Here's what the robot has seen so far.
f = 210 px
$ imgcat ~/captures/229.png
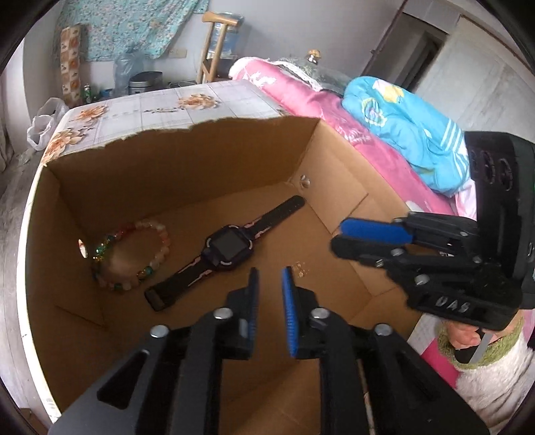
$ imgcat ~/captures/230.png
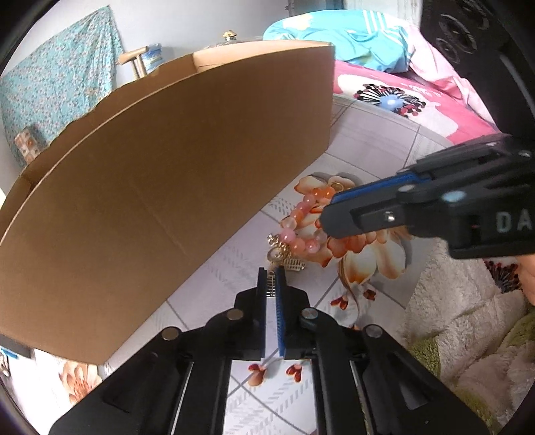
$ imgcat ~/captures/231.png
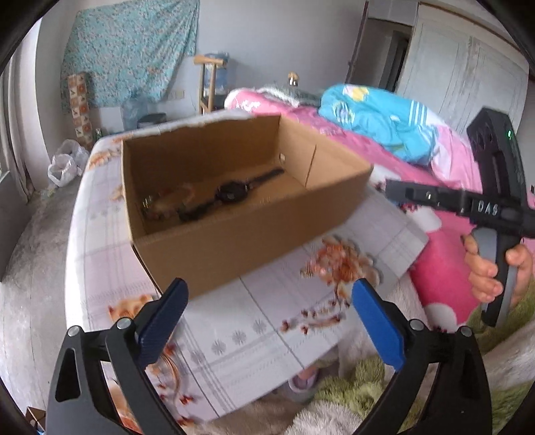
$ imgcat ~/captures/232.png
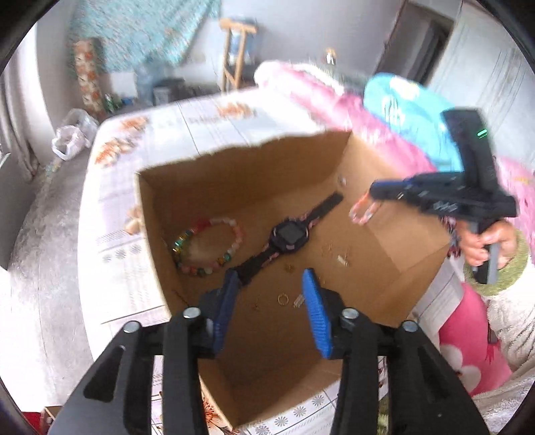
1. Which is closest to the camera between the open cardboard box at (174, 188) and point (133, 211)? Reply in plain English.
Going with the open cardboard box at (174, 188).
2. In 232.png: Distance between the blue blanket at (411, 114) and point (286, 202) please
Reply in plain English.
Best guess: 62 centimeters.
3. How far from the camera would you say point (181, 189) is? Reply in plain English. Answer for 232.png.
The camera is 21 centimeters from point (181, 189).
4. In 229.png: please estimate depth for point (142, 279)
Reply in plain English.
It's 17 centimeters away.
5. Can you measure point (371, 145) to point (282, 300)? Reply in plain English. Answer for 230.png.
About 19 centimeters apart.
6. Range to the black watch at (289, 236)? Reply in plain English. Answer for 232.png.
Roughly 26 centimeters.
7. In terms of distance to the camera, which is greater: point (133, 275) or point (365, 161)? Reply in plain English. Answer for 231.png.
Point (365, 161) is the more distant one.
